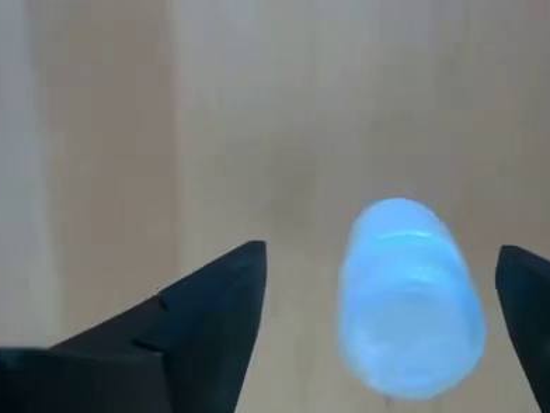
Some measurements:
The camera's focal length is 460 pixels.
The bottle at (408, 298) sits 20mm from the gripper's fingertips.
